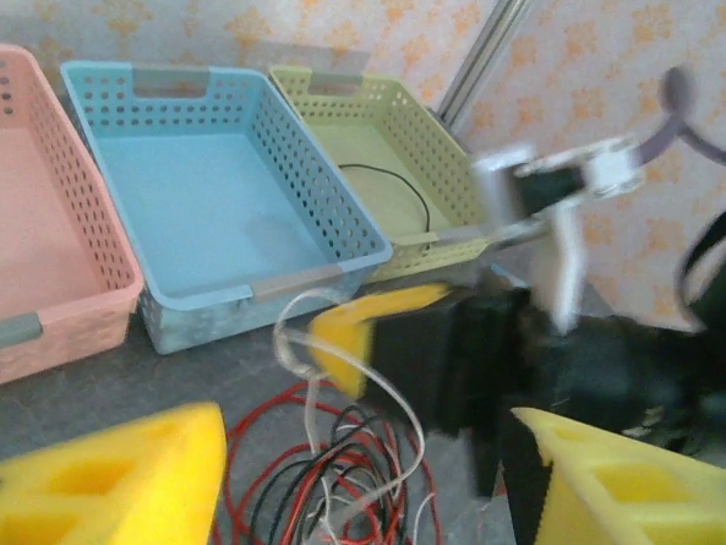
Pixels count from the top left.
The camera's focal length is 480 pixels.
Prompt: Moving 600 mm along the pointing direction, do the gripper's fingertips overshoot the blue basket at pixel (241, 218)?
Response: yes

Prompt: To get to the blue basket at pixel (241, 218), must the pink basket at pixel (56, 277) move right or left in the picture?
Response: right

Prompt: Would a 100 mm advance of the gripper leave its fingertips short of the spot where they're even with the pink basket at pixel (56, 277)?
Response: yes

